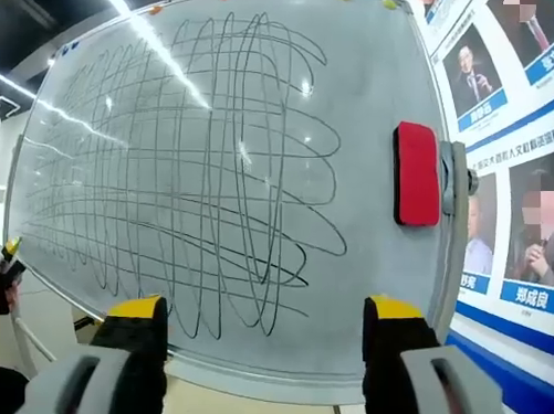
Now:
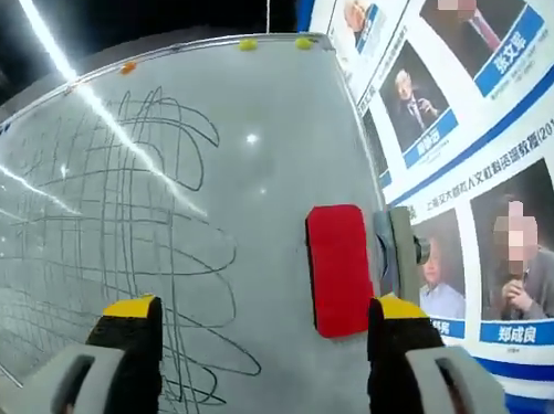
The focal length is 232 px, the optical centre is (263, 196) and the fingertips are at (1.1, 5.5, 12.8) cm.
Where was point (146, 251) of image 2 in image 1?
[258, 135]
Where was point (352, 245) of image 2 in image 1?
[426, 157]
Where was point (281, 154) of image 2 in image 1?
[376, 81]
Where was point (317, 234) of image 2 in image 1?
[403, 142]
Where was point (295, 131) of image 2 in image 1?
[386, 68]
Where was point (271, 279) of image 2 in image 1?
[365, 171]
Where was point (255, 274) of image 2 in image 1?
[354, 164]
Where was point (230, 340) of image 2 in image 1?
[326, 218]
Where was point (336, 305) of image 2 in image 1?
[415, 198]
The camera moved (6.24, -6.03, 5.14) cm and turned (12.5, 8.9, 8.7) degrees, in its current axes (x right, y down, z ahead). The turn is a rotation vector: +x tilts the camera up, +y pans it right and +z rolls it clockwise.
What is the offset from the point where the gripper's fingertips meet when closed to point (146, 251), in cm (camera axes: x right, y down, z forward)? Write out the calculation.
Same point in image 1: (258, 135)
Lens distortion: too large to triangulate
Estimated depth ≈ 20.0 cm
Right of the camera ≈ -11.4 cm
Down from the camera ≈ 5.3 cm
From the fingertips = (right, down, depth) - fingertips = (-11.4, 5.3, 20.0) - (1.1, 5.5, 12.8) = (-12.5, -0.2, 7.2) cm
Between the fingers? no
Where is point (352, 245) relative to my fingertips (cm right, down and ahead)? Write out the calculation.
Same point in image 1: (426, 157)
Lens distortion: too large to triangulate
Estimated depth ≈ 17.9 cm
Right of the camera ≈ 7.3 cm
Down from the camera ≈ 4.1 cm
From the fingertips = (right, down, depth) - fingertips = (7.3, 4.1, 17.9) - (1.1, 5.5, 12.8) = (6.2, -1.4, 5.1) cm
Between the fingers? no
